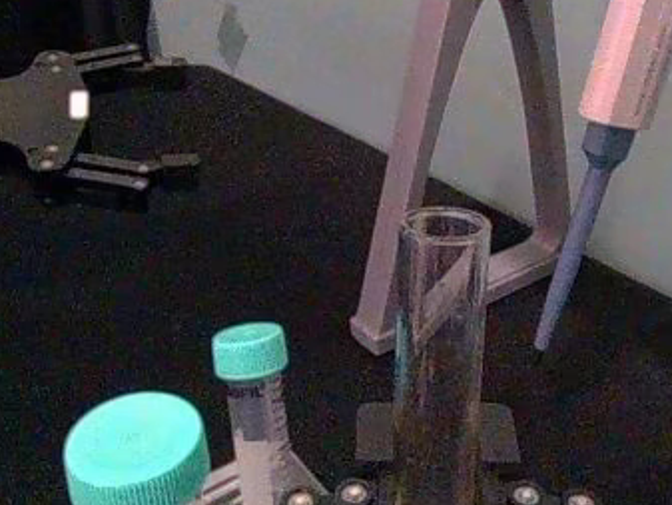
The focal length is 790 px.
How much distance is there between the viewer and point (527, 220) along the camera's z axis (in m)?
0.559

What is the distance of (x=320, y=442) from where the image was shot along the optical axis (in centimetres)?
37.7

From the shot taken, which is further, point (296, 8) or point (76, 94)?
point (296, 8)

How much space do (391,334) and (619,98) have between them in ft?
0.665

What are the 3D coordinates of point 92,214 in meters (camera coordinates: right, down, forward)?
(-0.176, -0.029, 0.588)

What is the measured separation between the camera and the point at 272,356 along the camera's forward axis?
234mm

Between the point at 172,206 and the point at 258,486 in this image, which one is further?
the point at 172,206

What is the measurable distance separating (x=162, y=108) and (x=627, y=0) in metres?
0.600

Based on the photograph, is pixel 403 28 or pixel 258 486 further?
pixel 403 28

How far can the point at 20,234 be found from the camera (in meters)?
0.566

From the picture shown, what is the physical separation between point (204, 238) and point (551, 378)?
0.843 feet

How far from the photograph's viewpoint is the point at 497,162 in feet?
1.860

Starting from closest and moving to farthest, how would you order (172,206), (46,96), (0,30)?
(46,96)
(172,206)
(0,30)

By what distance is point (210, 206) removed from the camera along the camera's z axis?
23.28 inches

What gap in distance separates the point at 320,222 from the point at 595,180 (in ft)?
0.966

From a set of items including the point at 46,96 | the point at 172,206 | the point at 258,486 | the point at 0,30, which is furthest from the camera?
the point at 0,30

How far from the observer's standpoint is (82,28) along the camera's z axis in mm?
985

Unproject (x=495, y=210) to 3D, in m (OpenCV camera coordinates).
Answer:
(0.118, -0.031, 0.574)

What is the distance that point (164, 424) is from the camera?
20.8 centimetres

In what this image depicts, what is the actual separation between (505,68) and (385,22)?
13.1cm

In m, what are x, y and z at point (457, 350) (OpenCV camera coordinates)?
(0.021, 0.017, 0.136)

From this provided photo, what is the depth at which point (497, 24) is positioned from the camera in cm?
52.2

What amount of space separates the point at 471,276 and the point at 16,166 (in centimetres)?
31.0
